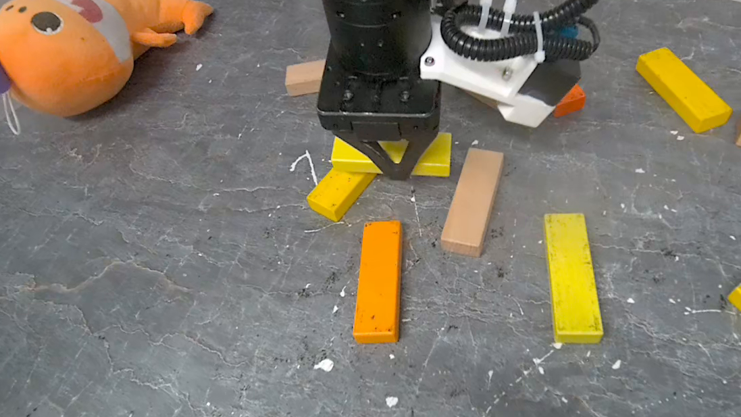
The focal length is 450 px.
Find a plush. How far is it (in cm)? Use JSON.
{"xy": [61, 44], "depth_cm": 41.4}
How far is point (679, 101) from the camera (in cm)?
39.2
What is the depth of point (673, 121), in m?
0.40
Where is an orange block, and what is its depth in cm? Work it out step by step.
Position in the image: (376, 326)
Edges: (375, 342), (380, 221)
Apparent size = sqrt((380 - 375)**2 + (342 - 221)**2) = 121 px
Actual size ~ 8.7 cm
Depth = focal length * actual size / apparent size = 450 * 8.7 / 121 = 32.4 cm
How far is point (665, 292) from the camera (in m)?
0.31
